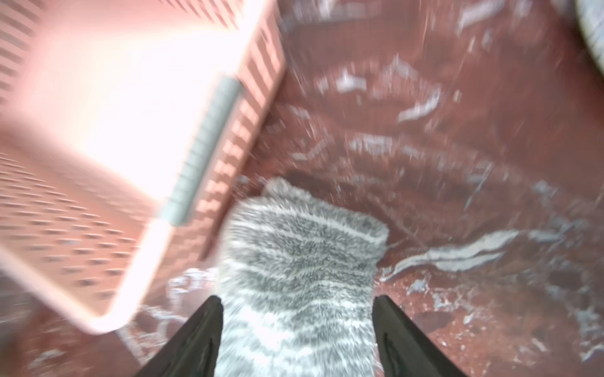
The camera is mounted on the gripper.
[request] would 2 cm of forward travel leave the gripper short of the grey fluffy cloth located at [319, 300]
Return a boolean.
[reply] True
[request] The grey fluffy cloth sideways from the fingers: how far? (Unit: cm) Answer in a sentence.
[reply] The lateral offset of the grey fluffy cloth from the gripper fingertips is 1.6 cm to the right.
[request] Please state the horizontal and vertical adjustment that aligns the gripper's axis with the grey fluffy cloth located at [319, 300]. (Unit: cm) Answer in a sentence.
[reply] To center the grey fluffy cloth located at [319, 300] on the tool axis, the gripper moves 1.6 cm to the right and 4.9 cm down.
